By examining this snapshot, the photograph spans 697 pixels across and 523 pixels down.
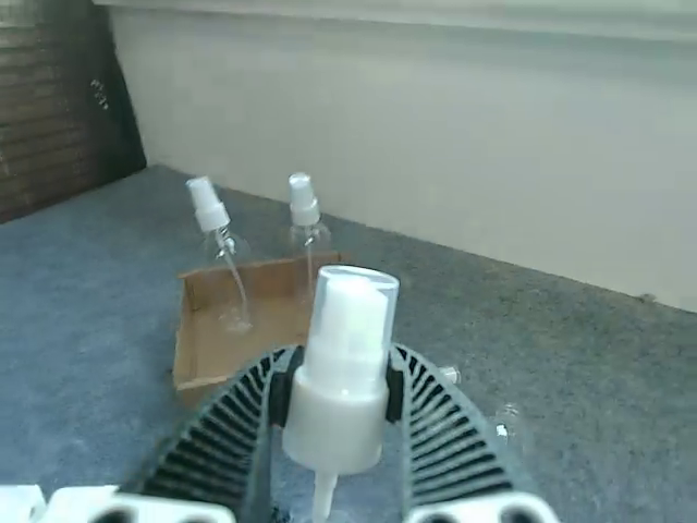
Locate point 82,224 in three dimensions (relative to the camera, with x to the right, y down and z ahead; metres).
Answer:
(-0.354, -0.047, 0.625)

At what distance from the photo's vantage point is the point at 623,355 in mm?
412

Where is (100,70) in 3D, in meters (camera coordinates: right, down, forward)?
(-0.361, -0.266, 0.683)

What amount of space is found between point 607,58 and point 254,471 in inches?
15.84

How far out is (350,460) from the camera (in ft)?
0.357

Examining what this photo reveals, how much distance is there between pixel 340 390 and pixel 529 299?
40.6cm

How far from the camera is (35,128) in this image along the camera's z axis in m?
0.649

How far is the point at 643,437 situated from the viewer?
1.133ft

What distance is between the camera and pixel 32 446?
34.9 centimetres

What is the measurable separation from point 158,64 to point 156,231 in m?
0.226

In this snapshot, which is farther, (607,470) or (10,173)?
(10,173)

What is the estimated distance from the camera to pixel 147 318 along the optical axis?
1.526 ft

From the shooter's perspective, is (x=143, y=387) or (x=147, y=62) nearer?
(x=143, y=387)

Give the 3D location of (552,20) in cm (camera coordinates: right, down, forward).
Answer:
(13.8, -17.4, 35.5)

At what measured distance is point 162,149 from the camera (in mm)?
744

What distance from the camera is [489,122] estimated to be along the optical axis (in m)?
0.452

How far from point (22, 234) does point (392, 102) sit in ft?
1.581

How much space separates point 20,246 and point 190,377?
1.140ft

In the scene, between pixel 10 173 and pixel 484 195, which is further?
pixel 10 173

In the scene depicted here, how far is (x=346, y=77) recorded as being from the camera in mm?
507

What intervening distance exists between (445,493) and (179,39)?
0.652 m

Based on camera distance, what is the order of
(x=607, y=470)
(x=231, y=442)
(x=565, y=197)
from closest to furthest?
(x=231, y=442), (x=607, y=470), (x=565, y=197)

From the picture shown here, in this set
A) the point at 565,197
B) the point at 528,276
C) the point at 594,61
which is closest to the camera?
the point at 594,61
